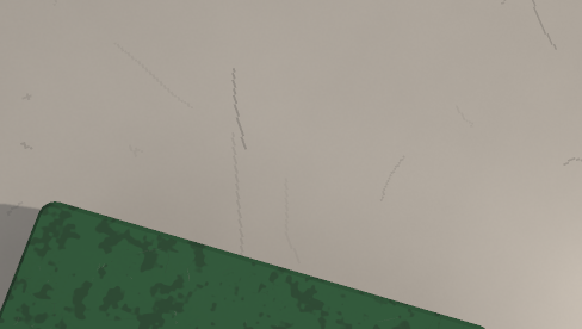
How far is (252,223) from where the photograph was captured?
173mm

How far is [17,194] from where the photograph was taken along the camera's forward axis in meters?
0.171

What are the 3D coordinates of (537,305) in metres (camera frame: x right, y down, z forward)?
(0.075, 0.043, 0.172)

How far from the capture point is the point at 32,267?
5.22 inches

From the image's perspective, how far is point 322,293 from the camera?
0.134m

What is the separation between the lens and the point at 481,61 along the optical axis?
18.7 cm

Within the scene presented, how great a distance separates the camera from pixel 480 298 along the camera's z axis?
0.172 m

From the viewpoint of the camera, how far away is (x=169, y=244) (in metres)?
0.135

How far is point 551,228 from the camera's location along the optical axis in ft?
0.582

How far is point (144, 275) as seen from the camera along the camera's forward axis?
0.437 feet
